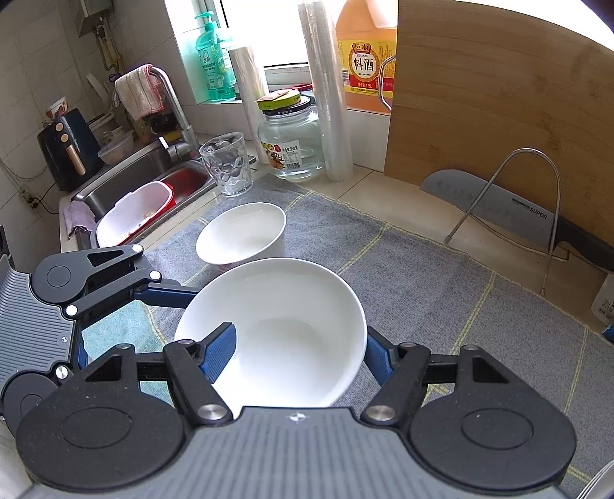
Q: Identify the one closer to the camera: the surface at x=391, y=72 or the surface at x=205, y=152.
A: surface at x=391, y=72
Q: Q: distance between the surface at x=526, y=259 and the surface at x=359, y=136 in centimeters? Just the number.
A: 33.0
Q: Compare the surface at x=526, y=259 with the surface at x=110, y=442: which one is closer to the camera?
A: surface at x=110, y=442
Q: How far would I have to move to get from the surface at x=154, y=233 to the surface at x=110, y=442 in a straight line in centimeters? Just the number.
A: 49.5
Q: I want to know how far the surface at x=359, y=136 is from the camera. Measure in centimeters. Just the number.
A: 44.7
